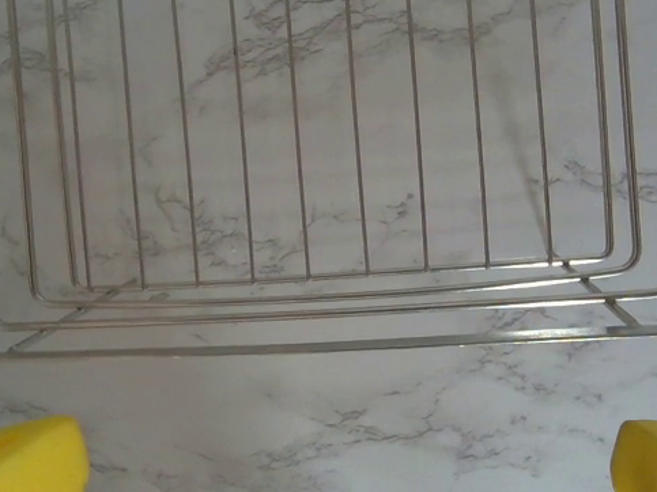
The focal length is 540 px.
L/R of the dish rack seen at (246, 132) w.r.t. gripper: Left
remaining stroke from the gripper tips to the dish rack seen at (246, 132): 0.229 m
